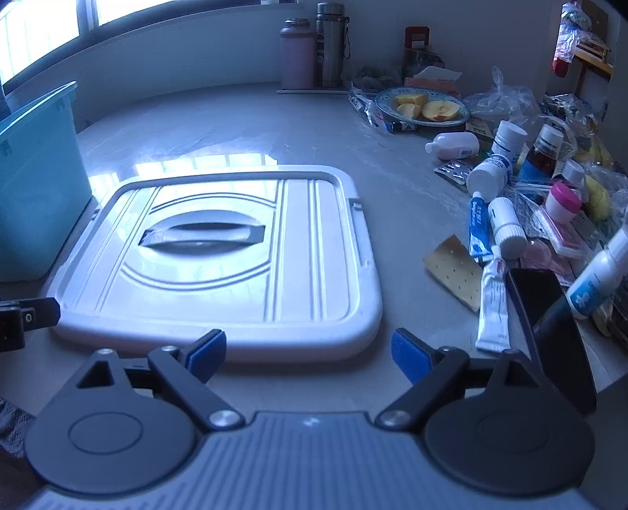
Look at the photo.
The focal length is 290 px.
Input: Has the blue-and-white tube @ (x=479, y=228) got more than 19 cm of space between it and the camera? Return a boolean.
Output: true
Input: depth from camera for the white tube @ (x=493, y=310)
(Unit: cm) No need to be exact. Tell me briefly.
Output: Roughly 22 cm.
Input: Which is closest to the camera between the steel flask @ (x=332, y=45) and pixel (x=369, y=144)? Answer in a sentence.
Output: Pixel (x=369, y=144) is closest.
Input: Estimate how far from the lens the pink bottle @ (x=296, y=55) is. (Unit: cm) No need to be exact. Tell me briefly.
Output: Estimated at 57 cm.
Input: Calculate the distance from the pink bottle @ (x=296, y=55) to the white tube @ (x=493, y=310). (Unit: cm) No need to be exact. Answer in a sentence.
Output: It comes to 67 cm.
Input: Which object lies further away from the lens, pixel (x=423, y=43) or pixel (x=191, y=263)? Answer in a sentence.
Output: My answer is pixel (x=423, y=43).
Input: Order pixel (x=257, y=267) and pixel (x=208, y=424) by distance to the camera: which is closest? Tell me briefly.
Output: Closer: pixel (x=208, y=424)
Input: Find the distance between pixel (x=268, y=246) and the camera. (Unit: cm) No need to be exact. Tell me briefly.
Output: Roughly 26 cm from the viewpoint.
